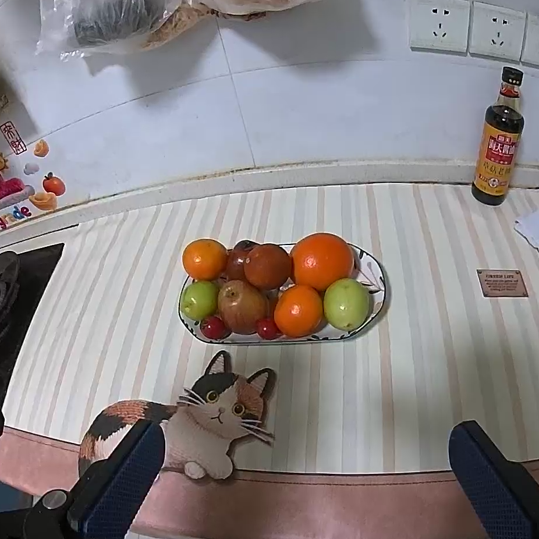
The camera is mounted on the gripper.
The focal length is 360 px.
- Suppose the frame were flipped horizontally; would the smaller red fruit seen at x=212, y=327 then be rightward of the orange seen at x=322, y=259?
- Yes.
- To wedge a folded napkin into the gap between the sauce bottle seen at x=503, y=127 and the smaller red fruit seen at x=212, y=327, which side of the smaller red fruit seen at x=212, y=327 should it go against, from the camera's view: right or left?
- Right.
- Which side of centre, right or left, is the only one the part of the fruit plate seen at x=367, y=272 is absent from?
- Left.
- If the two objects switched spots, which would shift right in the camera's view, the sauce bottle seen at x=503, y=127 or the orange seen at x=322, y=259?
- The orange.
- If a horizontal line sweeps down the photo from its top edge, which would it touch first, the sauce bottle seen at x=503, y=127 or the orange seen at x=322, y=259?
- The sauce bottle.
